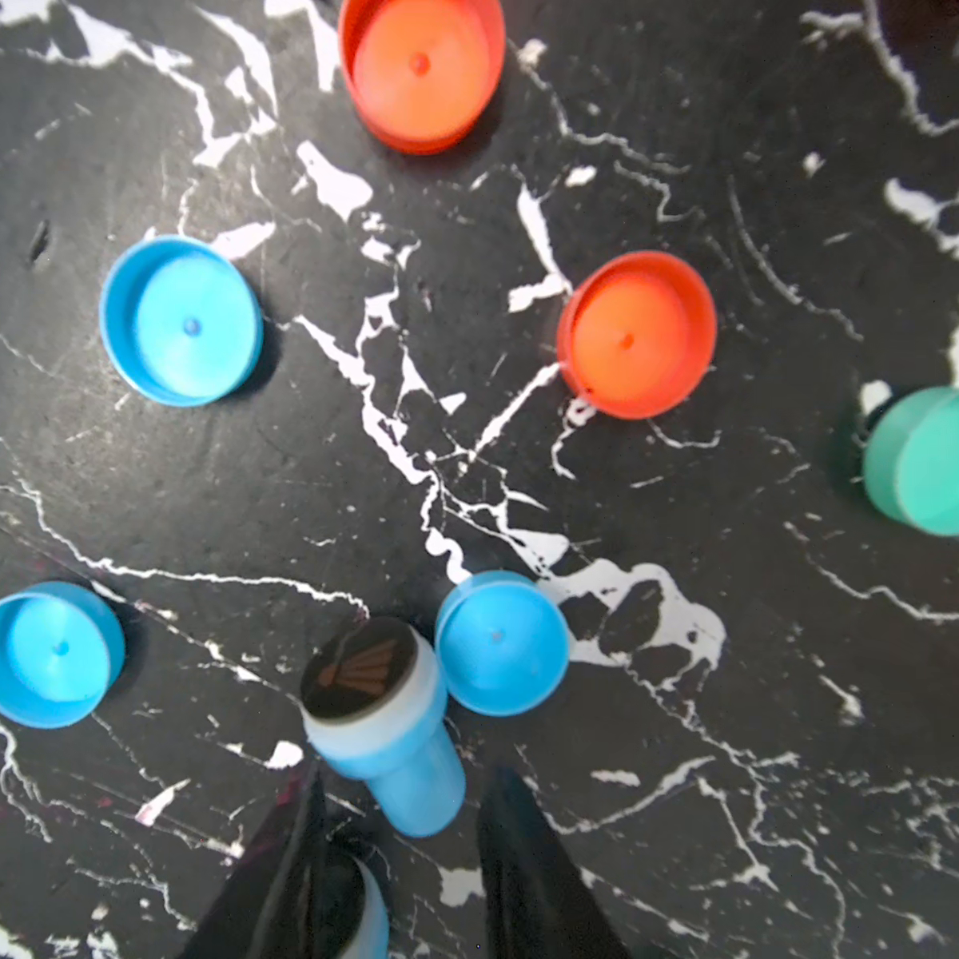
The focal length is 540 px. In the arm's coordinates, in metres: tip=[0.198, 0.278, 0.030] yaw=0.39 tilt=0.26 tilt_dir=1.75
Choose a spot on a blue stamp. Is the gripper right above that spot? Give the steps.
Blue stamp: at (393, 747)
Spot straight below the gripper: (410, 791)
Offset right in the picture: about -0.003 m
Offset up in the picture: about 0.013 m
Picture right, in the arm's axes = (cos(yaw), sin(yaw)) = (cos(0.39), sin(0.39)) = (0.925, 0.380)
Picture up, in the arm's axes = (-sin(yaw), cos(yaw)) = (-0.380, 0.925)
Move = offset right * picture right + offset up * picture up = -0.003 * (0.925, 0.380) + 0.013 * (-0.380, 0.925) = (-0.008, 0.011) m
Target = tip + move = (0.198, 0.278) + (-0.008, 0.011) = (0.190, 0.289) m
Length of the move = sqrt((-0.008)^2 + 0.011^2) = 0.014 m
Lined up (within 0.02 m)? 0.014 < 0.02, so yes
